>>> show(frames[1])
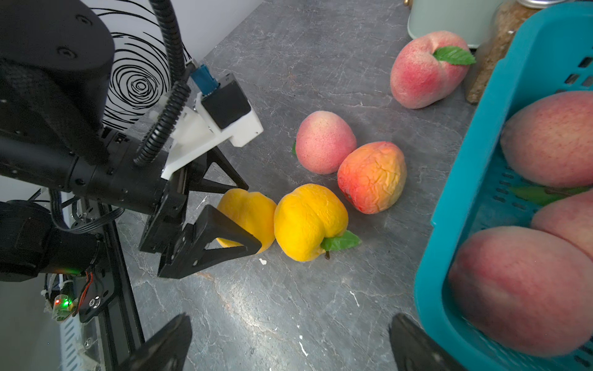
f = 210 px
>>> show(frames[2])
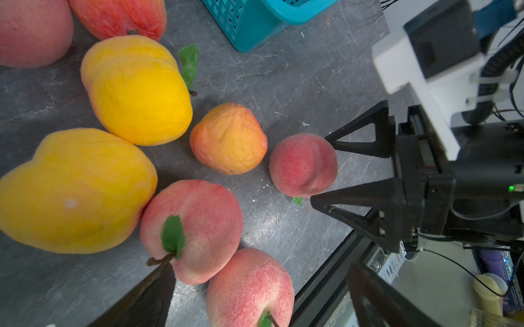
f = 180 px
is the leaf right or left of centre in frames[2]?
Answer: left
